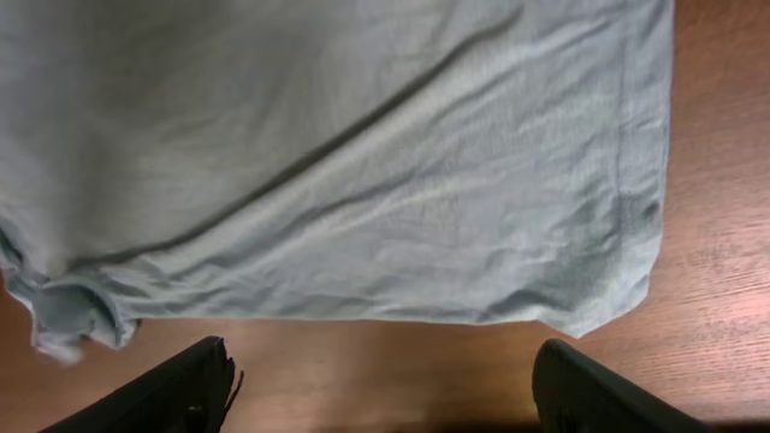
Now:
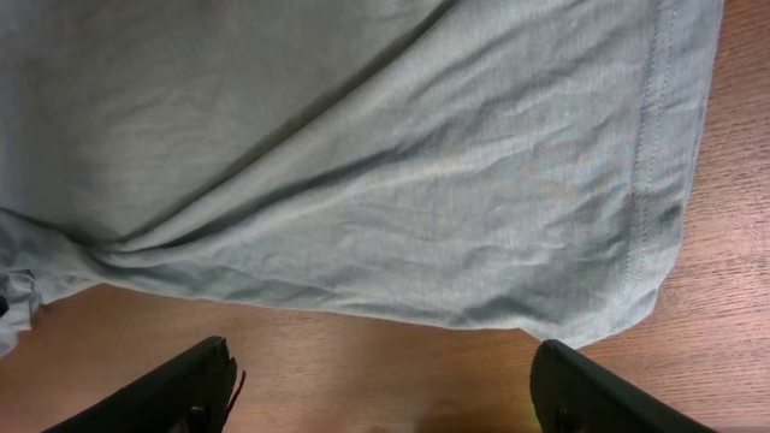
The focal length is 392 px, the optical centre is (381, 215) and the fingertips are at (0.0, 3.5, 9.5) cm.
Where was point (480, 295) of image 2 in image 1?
[501, 292]
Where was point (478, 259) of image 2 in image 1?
[496, 260]
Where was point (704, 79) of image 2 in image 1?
[664, 104]
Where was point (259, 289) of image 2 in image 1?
[305, 304]
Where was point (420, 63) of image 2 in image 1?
[440, 93]
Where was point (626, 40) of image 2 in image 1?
[600, 76]
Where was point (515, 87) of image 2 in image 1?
[516, 113]
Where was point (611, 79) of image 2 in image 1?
[592, 107]
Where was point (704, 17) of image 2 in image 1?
[659, 58]
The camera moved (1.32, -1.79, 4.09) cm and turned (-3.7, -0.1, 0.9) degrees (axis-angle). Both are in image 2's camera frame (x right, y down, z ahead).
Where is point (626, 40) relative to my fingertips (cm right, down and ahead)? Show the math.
Match in image 1: (600, 76)
Lens distortion: small
Without the rotation = (600, 76) rotated by (3.7, 0.1, -0.9) degrees = (604, 43)
Shift in x = 604 - 626 = -22 px
Pixels from centre = 604 - 381 = 223 px
Depth = (focal length * move right - pixels from centre * move ahead) / shift = (392 * 1.32 - 223 * 4.09) / (-22) = (517.44 - 912.07) / (-22) = -394.63 / (-22) = 17.9 cm
Right of the camera ~ 11.3 cm
Down from the camera ~ -8.1 cm
Offset = (right, down, depth) - fingertips = (11.3, -8.1, 17.9) - (0.0, 3.5, 9.5) = (11.3, -11.6, 8.4) cm
Between the fingers? no
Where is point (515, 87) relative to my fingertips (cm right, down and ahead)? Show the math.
Match in image 1: (516, 113)
Lens distortion: small
Without the rotation = (516, 113) rotated by (3.7, 0.1, -0.9) degrees = (518, 83)
Shift in y = 83 - 87 = -4 px, too small to triangulate
Estimated depth ~ 19.2 cm
Right of the camera = (x - centre x) * depth / focal length = (515 - 381) * 19.2 / 392 = 6.6 cm
Down from the camera = (y - centre y) * depth / focal length = (87 - 215) * 19.2 / 392 = -6.3 cm
Offset = (right, down, depth) - fingertips = (6.6, -6.3, 19.2) - (0.0, 3.5, 9.5) = (6.6, -9.8, 9.7) cm
Between the fingers? no
